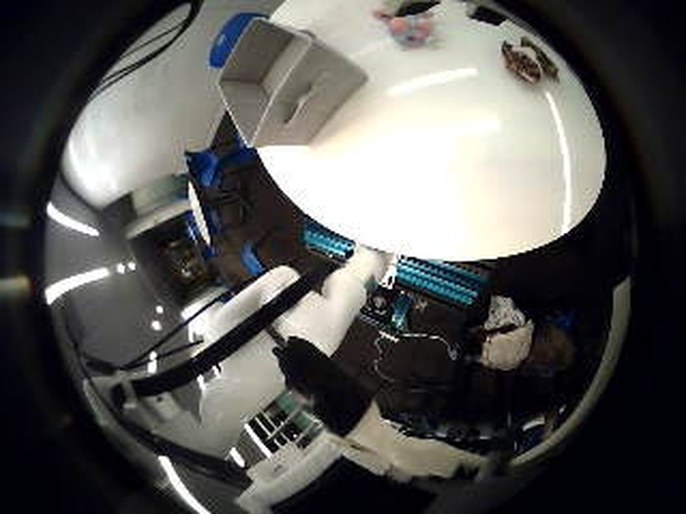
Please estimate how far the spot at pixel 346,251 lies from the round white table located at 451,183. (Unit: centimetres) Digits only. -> 36.6
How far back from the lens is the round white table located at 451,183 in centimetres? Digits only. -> 23.4
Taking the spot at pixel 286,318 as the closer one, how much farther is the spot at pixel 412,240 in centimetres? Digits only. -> 8.4
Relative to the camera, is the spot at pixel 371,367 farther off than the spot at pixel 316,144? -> yes
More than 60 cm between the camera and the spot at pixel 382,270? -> no
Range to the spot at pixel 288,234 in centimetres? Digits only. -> 209.1
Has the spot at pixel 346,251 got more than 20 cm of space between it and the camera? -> yes
